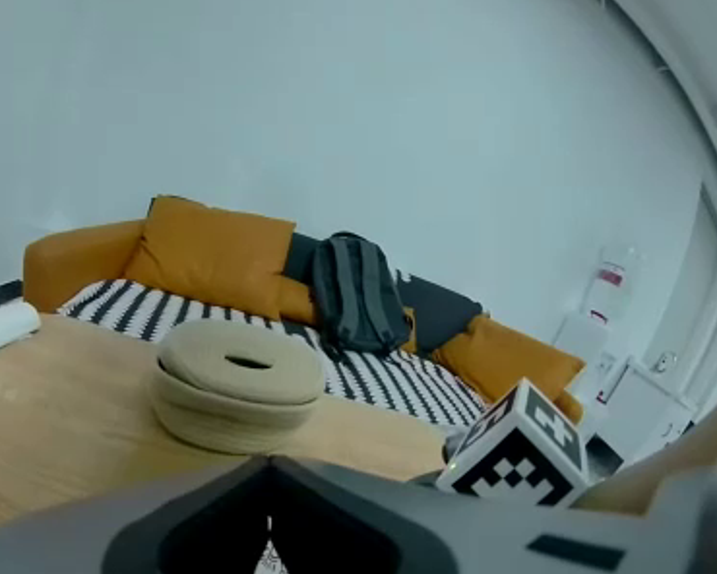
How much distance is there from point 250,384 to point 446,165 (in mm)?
1248

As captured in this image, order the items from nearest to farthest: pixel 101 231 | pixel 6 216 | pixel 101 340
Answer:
pixel 101 340 < pixel 101 231 < pixel 6 216

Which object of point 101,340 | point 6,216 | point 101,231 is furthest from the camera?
point 6,216

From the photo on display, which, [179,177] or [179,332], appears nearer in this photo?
[179,332]

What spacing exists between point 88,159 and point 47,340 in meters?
1.061

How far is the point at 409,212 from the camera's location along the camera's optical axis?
125.6 centimetres

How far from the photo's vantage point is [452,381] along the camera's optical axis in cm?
106.3

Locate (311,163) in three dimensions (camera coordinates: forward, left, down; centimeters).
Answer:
(110.7, 16.6, -48.5)

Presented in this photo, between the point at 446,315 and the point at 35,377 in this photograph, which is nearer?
the point at 35,377

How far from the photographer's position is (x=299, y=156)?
1088mm

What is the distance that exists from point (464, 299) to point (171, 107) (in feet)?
4.898

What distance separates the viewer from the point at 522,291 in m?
1.512

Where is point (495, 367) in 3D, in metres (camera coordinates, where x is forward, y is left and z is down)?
(1.092, -0.519, 0.286)

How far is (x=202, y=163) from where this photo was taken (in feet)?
3.244

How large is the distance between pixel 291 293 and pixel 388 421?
596mm

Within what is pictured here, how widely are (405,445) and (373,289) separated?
64.2 centimetres

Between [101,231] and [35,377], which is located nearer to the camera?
[35,377]

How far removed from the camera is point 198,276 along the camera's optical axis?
0.799 meters

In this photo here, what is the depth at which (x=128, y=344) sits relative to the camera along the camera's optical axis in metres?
0.365

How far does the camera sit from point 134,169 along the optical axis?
907 mm

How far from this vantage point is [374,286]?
1.070 meters

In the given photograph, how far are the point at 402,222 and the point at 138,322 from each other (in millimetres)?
1048

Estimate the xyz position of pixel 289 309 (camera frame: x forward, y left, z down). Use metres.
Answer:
(0.964, 0.227, 0.074)
